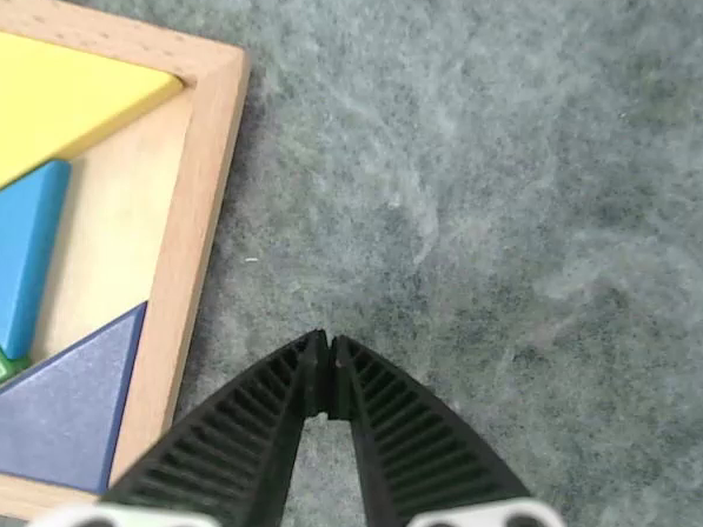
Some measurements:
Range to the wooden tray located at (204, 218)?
That's 131 millimeters.
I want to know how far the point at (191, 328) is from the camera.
Around 135 millimeters.
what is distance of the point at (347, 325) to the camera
Depth: 140 millimeters.
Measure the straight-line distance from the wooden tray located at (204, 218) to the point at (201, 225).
Roughly 2 millimeters.
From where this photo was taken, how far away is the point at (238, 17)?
The point at (238, 17) sits about 135 millimeters away.
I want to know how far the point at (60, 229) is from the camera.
Roughly 135 millimeters.
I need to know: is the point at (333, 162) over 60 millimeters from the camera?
yep
